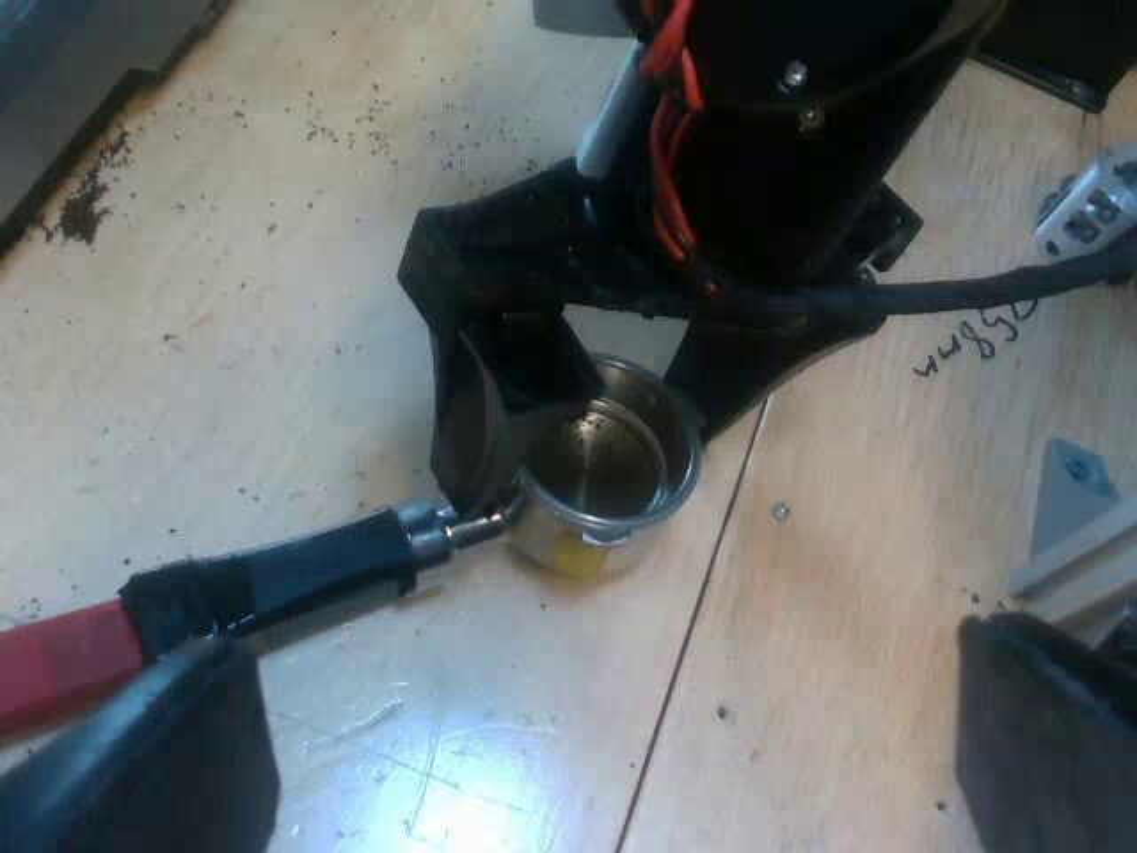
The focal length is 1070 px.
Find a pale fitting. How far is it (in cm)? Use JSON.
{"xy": [1093, 205], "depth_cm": 40.2}
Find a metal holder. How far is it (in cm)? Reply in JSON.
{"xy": [604, 466], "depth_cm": 32.4}
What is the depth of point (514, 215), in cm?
23.0
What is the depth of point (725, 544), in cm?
34.3
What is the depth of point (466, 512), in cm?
30.2
